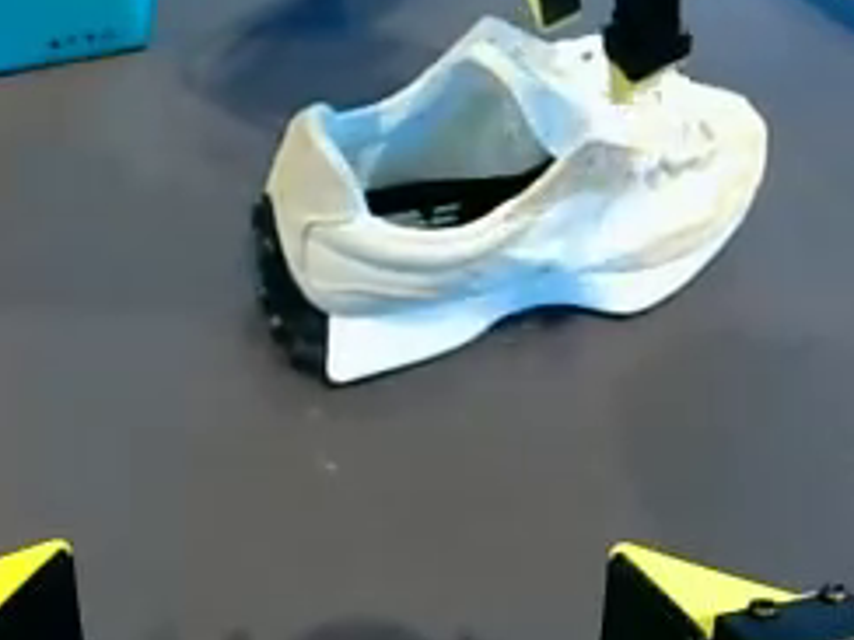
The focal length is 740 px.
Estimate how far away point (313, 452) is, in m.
0.326
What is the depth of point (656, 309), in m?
0.363
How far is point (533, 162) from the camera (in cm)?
36.2
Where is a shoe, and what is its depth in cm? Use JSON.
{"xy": [600, 215], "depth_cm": 30.6}
